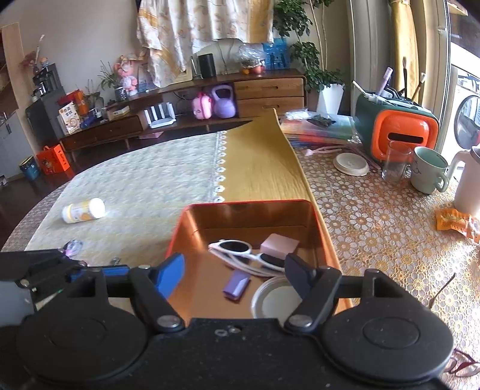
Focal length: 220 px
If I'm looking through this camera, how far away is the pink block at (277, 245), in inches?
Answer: Approximately 11.2 in
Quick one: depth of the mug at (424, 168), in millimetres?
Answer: Approximately 316 mm
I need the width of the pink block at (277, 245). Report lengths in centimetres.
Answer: Approximately 4.3 cm
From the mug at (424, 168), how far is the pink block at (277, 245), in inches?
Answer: Approximately 13.3 in
